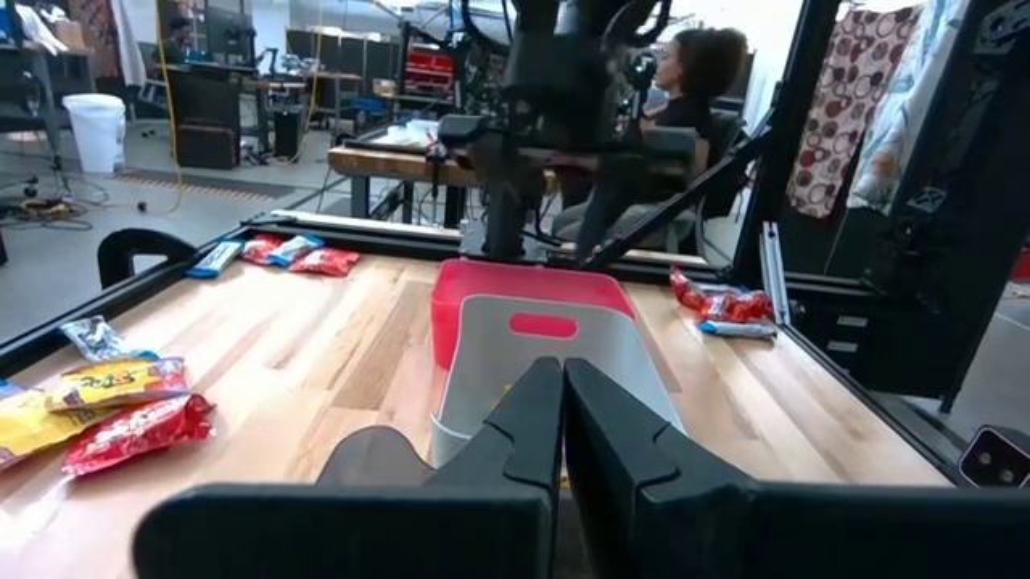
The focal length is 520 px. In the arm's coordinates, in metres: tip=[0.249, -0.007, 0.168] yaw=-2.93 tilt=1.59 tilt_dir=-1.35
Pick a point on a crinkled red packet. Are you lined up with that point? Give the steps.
Crinkled red packet: at (166, 423)
Going straight down, the gripper lands: below the picture
Offset right in the picture ≈ -0.225 m
Offset up in the picture ≈ 0.191 m
Picture right, in the arm's axes = (cos(yaw), sin(yaw)) = (cos(-2.93), sin(-2.93)) = (-0.978, -0.210)
Picture up, in the arm's axes = (-sin(yaw), cos(yaw)) = (0.210, -0.978)
Move = offset right × picture right + offset up × picture up = -0.225 × (-0.978, -0.210) + 0.191 × (0.210, -0.978) = (0.260, -0.140) m
Target = tip + move = (0.249, -0.007) + (0.260, -0.140) = (0.509, -0.147) m
Distance to move = √(0.260² + (-0.140)²) = 0.295 m
Lined up (within 0.02 m)? 0.295 ≥ 0.02, so no
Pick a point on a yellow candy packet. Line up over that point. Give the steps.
Yellow candy packet: at (34, 428)
Going straight down, the gripper lands: below the picture
Offset right in the picture ≈ -0.298 m
Offset up in the picture ≈ 0.178 m
Picture right, in the arm's axes = (cos(yaw), sin(yaw)) = (cos(-2.93), sin(-2.93)) = (-0.978, -0.210)
Picture up, in the arm's axes = (-sin(yaw), cos(yaw)) = (0.210, -0.978)
Move = offset right × picture right + offset up × picture up = -0.298 × (-0.978, -0.210) + 0.178 × (0.210, -0.978) = (0.329, -0.112) m
Target = tip + move = (0.249, -0.007) + (0.329, -0.112) = (0.578, -0.119) m
Distance to move = √(0.329² + (-0.112)²) = 0.348 m
Lined up to begin with (within 0.02 m)? 0.348 ≥ 0.02, so no
